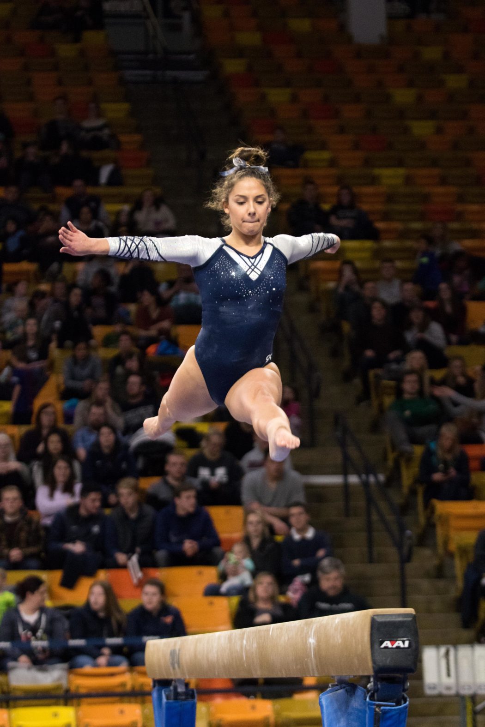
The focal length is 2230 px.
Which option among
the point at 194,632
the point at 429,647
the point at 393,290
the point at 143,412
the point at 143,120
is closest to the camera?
the point at 429,647

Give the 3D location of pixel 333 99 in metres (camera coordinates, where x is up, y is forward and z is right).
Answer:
(3.59, 30.28, 1.24)

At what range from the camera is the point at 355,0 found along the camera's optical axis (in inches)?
1283

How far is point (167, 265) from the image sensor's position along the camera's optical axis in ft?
78.0

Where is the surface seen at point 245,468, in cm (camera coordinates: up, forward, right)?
(-85, 1812, 2)

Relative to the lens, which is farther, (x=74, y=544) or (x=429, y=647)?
(x=74, y=544)

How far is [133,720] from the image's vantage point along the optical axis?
13.9m

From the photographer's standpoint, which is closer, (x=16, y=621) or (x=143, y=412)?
(x=16, y=621)

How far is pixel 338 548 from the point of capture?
60.7 feet

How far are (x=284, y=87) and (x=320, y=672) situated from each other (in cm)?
2453

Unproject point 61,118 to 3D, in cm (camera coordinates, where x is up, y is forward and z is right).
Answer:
(280, 2552, -207)

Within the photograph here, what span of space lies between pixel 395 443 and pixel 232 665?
11620mm

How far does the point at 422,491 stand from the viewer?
62.0ft

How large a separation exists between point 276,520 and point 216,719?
309cm

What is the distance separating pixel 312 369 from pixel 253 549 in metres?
4.19

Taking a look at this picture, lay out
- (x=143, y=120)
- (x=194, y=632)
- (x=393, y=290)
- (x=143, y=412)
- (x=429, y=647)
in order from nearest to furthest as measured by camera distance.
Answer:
(x=429, y=647) < (x=194, y=632) < (x=143, y=412) < (x=393, y=290) < (x=143, y=120)

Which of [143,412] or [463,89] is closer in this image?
[143,412]

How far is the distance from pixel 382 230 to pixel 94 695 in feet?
42.1

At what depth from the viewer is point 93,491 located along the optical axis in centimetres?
1641

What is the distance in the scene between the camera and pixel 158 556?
16531mm

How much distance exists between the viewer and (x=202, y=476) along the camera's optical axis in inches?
694

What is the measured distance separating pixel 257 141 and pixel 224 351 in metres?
18.3

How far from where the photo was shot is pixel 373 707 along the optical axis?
598 centimetres
